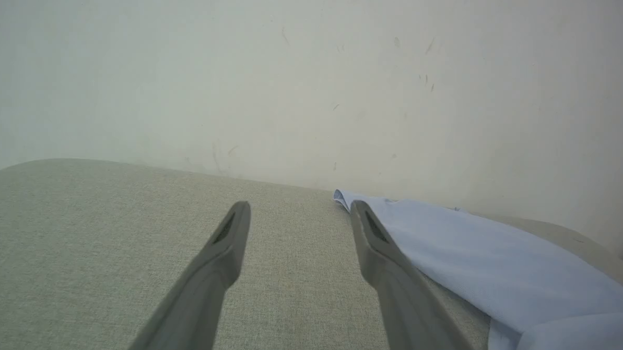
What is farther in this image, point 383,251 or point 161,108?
point 161,108

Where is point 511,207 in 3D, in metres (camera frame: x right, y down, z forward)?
(0.532, 0.088, 0.679)

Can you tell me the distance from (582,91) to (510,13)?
0.863ft

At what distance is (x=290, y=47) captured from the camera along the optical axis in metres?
0.47

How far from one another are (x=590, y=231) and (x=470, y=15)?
790mm

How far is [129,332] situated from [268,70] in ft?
1.44

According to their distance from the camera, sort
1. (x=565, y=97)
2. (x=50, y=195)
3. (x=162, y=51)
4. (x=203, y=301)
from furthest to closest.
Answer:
(x=565, y=97) → (x=162, y=51) → (x=50, y=195) → (x=203, y=301)

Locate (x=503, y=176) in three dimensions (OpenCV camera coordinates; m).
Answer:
(0.472, 0.004, 0.628)

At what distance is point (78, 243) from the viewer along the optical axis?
0.782 feet

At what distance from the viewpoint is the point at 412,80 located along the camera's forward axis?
0.50 metres

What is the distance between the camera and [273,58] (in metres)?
0.47

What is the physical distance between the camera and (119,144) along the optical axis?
0.54 meters

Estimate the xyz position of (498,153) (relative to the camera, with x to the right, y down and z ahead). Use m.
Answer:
(0.437, -0.051, 0.596)

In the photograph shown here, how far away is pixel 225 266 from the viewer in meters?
0.08

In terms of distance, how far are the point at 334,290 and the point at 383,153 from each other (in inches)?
15.64

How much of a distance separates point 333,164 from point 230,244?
0.51m

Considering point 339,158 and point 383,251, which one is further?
point 339,158

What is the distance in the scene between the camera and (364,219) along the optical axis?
3.70 inches

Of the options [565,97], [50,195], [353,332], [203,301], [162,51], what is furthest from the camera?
[565,97]

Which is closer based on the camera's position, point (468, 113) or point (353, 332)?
point (353, 332)

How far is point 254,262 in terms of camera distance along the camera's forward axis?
0.25 metres

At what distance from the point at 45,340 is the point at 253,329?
0.456 ft

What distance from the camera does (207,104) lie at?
50.7 cm
